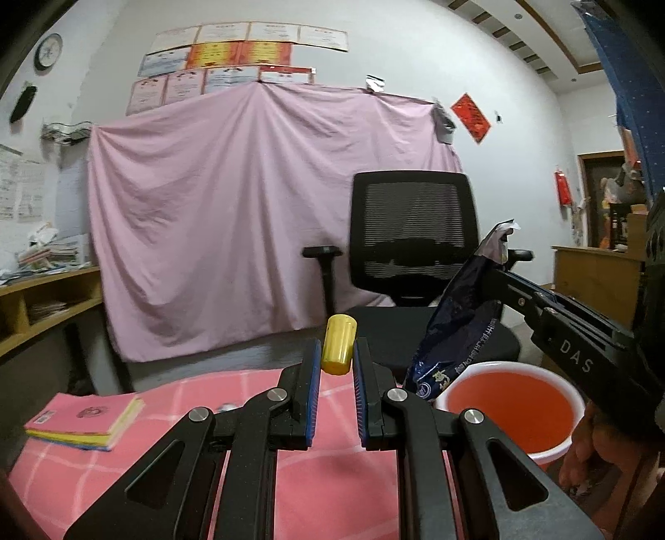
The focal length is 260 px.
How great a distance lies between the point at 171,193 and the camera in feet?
2.79

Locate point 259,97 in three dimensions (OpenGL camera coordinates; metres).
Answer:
(-0.341, 0.837, -0.911)

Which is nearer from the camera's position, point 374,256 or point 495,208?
point 374,256

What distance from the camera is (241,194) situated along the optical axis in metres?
0.96

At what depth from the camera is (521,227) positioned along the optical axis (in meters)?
1.61

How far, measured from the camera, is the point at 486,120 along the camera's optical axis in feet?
4.58

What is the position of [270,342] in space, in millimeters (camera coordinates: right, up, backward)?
(-282, -273, -1083)

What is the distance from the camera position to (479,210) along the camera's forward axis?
1.41m

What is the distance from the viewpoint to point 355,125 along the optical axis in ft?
3.55

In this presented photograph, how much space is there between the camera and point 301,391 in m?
0.08

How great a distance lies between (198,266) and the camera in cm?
92.7

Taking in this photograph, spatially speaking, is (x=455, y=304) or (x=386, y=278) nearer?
(x=455, y=304)

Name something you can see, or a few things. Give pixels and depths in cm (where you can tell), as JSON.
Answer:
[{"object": "red bin", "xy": [509, 405], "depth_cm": 38.5}, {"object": "wrapper", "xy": [461, 328], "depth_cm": 16.3}, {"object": "pink checked table", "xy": [324, 482], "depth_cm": 17.5}, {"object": "pink sheet", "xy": [233, 224], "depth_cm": 96.2}, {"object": "black mesh office chair", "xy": [412, 249]}, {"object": "small yellow cylinder", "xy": [339, 350], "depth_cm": 11.5}]

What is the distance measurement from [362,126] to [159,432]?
4.398 feet

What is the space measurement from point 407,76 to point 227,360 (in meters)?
1.86

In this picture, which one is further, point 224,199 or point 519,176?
point 519,176

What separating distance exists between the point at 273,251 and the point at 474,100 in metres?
1.82

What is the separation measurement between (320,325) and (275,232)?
43.3 centimetres
